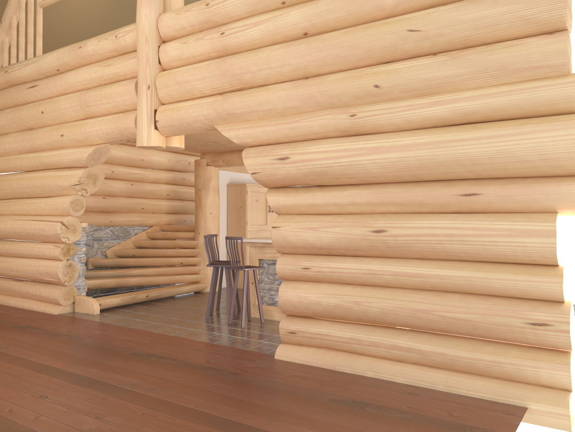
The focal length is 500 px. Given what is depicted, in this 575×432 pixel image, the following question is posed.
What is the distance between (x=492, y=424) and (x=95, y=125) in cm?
670

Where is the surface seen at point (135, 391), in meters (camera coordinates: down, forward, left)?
(1.59, 4.52, 1.38)

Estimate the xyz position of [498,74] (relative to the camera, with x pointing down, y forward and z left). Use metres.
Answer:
(-1.26, 4.44, -1.88)

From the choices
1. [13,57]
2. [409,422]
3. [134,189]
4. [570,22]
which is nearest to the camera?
[409,422]

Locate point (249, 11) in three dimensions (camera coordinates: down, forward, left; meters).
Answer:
(-2.53, 6.17, 0.47)

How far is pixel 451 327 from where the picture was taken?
462 centimetres

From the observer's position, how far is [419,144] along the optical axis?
4.76m

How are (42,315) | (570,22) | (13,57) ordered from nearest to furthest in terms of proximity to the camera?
(570,22)
(42,315)
(13,57)

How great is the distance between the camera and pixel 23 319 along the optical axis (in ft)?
25.5

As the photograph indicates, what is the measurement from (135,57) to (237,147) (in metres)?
3.22

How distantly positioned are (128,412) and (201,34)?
4.72 meters

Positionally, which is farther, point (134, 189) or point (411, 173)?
point (134, 189)

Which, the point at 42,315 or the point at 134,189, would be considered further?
the point at 134,189

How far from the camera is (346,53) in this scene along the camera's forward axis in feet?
17.4

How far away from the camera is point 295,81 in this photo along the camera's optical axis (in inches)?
225

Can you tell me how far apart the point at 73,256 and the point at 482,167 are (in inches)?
269

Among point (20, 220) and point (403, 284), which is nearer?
point (403, 284)

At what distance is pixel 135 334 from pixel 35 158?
4.01 metres

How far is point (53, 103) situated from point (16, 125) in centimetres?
134

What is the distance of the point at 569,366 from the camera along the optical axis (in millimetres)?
4082

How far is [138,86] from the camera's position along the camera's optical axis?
23.0 feet

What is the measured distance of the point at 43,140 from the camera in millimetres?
8544

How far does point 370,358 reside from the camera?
5.08 m
